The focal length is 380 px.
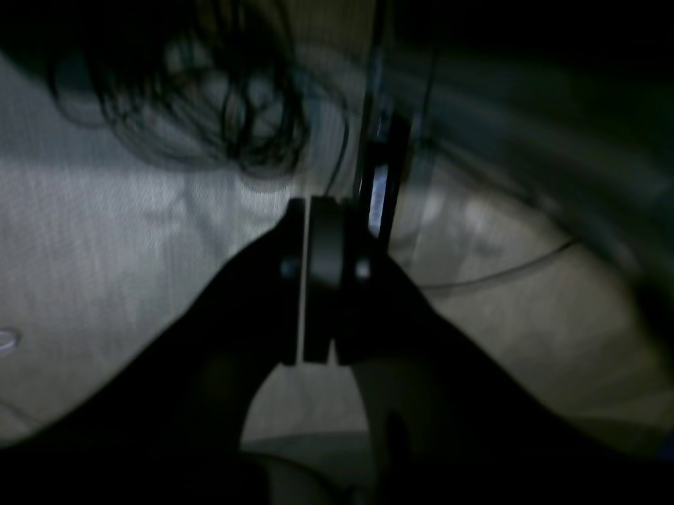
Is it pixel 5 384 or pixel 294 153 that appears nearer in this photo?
pixel 294 153

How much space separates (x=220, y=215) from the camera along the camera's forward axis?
0.716 m

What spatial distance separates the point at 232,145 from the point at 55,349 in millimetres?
671

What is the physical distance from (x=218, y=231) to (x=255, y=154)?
6.72 inches

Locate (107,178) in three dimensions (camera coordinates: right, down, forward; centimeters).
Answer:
(-41.4, -13.3, 67.2)

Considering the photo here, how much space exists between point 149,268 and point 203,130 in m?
0.314

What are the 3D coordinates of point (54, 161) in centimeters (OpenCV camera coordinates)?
(-50.0, -16.1, 65.3)

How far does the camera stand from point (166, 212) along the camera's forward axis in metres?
0.708

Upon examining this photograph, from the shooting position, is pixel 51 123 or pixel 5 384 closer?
pixel 51 123

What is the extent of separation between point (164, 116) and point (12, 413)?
0.952 meters

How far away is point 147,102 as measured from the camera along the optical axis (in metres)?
0.614

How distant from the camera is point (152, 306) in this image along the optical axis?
816 millimetres

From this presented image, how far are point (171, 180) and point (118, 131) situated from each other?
11.4 cm

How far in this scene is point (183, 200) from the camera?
0.699 meters

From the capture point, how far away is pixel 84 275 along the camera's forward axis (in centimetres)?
77.2

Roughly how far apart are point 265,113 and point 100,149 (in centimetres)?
29.7

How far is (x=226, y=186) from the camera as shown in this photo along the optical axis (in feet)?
2.260

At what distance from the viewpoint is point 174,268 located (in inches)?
30.28

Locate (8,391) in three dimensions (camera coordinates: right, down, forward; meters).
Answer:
(-0.845, 0.356, 0.934)

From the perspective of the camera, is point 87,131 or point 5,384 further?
point 5,384

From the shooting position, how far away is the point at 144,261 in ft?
2.493
